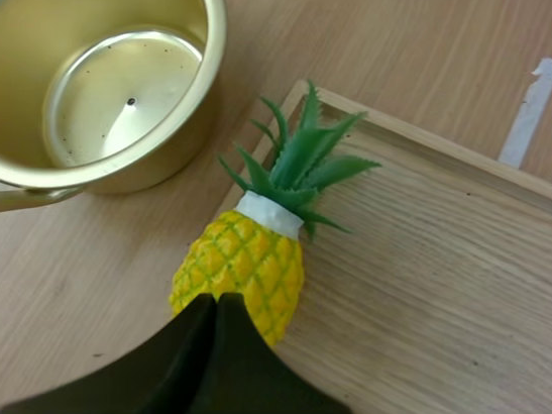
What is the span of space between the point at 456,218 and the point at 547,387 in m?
0.09

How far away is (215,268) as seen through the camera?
166 mm

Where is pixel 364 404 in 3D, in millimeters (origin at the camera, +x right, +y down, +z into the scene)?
(44, 98, 195)

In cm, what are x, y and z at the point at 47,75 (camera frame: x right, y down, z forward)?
(-16.1, -9.3, 26.7)

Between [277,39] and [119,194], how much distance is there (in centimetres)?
15.2

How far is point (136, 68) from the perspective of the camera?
276 mm

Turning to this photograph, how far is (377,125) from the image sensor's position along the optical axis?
223 mm

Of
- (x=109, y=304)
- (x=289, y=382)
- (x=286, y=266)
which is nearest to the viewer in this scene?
(x=289, y=382)

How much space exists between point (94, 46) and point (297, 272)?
230mm

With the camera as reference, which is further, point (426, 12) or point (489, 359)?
point (426, 12)

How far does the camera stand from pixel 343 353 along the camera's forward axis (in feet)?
0.67

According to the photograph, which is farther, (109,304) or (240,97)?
(240,97)

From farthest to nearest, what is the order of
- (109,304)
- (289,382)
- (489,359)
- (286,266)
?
(109,304) > (489,359) > (286,266) > (289,382)

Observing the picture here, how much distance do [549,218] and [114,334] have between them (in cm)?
25.1

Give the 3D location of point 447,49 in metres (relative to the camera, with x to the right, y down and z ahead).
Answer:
(0.112, -0.103, 0.257)

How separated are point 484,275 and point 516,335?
32mm

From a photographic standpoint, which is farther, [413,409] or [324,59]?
[324,59]

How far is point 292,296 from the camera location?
0.18 m

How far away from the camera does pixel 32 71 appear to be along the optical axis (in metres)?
0.26

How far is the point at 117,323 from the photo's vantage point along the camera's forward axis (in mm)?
229

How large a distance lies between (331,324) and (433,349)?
0.05 m

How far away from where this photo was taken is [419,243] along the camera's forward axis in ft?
0.70

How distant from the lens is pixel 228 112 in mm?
262
